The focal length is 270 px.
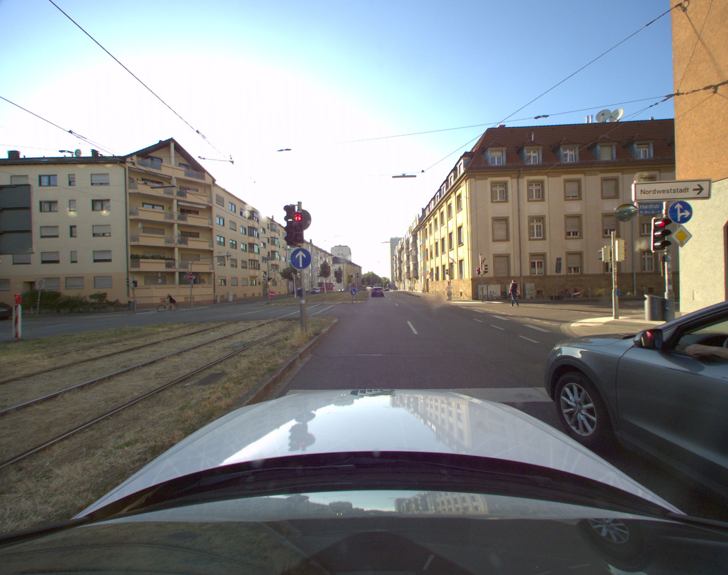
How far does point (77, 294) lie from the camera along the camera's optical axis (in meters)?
29.6

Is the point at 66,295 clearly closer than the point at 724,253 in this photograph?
No

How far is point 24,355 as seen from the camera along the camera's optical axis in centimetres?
640

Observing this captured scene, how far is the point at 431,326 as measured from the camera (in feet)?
32.7

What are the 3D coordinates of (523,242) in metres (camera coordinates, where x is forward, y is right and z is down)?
(24.84, 14.05, -3.89)

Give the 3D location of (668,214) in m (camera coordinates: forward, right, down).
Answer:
(6.99, 7.69, -1.79)

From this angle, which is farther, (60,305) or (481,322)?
(60,305)

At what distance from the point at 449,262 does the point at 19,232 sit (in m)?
31.1

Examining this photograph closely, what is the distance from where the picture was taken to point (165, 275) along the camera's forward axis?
32.2m

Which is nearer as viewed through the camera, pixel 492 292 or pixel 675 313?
pixel 675 313

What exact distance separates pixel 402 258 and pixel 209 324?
222ft

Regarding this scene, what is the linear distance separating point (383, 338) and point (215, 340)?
483 centimetres

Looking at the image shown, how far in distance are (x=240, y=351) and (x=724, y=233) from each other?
42.8ft

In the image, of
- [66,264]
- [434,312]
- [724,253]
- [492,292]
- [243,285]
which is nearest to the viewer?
[724,253]

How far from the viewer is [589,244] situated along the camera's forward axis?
80.9 feet

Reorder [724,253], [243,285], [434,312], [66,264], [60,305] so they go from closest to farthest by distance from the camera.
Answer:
1. [724,253]
2. [434,312]
3. [60,305]
4. [66,264]
5. [243,285]

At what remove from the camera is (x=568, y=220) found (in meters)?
24.9

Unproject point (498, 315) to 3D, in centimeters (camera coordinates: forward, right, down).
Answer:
(1292, 616, 140)

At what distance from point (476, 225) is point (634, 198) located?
60.2ft

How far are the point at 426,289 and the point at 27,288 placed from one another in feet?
162

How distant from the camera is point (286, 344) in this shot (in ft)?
22.4

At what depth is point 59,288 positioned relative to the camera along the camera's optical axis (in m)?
29.6

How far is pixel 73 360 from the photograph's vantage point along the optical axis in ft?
19.9
